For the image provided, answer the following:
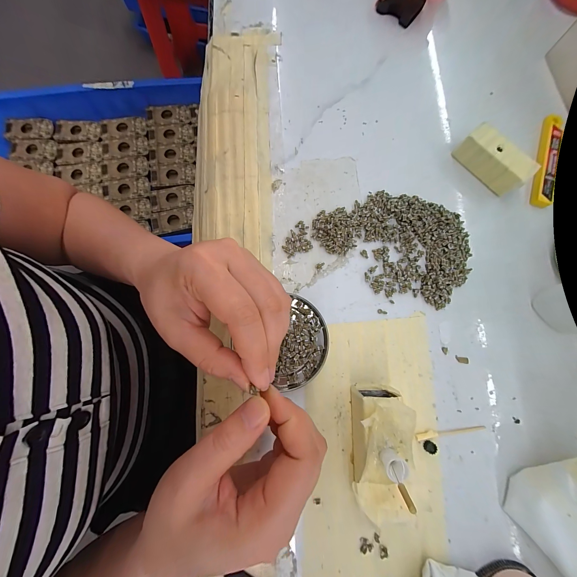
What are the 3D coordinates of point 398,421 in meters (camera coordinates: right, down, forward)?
(0.077, 0.094, 0.172)

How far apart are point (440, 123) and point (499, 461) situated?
1.045 ft

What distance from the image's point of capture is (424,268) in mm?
224

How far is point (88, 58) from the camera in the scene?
4.153 feet

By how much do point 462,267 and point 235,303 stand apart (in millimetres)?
215

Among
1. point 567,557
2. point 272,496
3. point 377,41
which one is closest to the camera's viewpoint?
point 272,496

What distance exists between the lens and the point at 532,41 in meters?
0.336

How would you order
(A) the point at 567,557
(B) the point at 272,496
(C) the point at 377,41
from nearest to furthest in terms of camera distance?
(B) the point at 272,496, (A) the point at 567,557, (C) the point at 377,41

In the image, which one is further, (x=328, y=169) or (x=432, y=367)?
(x=328, y=169)

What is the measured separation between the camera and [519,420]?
20.5cm

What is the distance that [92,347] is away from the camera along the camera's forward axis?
0.195 meters

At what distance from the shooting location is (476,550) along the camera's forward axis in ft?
0.620

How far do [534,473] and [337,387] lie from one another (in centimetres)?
16.2

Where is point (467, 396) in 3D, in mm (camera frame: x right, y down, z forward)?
(153, 92, 209)

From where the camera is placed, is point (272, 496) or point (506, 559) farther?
point (506, 559)

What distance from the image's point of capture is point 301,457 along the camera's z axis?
12.5cm

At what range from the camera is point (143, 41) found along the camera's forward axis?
115.8 centimetres

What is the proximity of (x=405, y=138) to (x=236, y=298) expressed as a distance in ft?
0.823

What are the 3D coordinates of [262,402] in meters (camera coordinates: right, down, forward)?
(-0.014, 0.060, 0.129)

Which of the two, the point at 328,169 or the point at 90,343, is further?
the point at 328,169

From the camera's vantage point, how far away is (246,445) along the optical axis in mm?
126

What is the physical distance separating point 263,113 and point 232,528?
12.76 inches

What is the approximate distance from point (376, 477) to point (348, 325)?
0.356 feet
